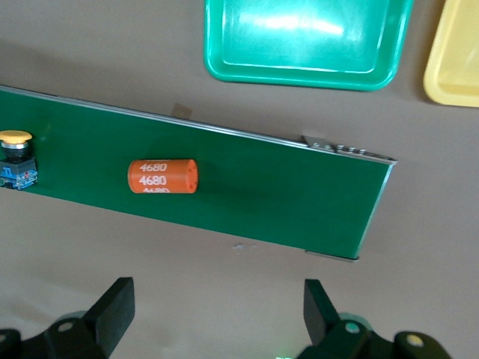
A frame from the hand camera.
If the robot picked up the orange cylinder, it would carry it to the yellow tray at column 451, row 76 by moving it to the right in the frame.
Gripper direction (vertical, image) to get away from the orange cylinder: down.
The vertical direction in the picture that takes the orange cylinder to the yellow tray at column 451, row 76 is up.
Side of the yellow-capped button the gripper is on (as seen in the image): right
